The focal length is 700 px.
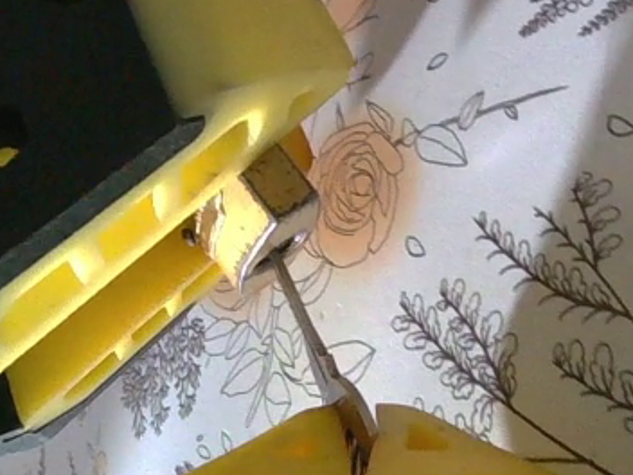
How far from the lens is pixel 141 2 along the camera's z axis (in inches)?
2.69

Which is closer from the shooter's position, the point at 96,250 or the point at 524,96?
the point at 96,250

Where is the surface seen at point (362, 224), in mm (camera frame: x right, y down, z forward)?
(8, -2, 122)

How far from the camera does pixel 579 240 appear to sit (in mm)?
86

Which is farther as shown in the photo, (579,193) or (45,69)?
(579,193)

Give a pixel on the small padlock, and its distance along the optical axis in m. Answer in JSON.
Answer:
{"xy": [254, 222], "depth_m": 0.087}

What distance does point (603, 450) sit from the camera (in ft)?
0.27

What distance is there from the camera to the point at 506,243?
0.314 ft

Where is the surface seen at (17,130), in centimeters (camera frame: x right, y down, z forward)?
(-2.6, -0.9, 6.2)

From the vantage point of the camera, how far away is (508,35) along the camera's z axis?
99 mm

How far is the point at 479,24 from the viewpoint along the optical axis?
0.10 meters

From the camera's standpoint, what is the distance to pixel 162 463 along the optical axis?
173 mm

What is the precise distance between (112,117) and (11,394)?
0.05m

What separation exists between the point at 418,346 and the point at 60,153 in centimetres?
6.4

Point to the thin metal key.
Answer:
(312,353)

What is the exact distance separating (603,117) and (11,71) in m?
0.07

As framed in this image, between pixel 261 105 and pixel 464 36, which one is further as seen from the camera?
pixel 464 36

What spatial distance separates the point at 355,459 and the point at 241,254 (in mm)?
29

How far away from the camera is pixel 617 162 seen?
3.26 inches
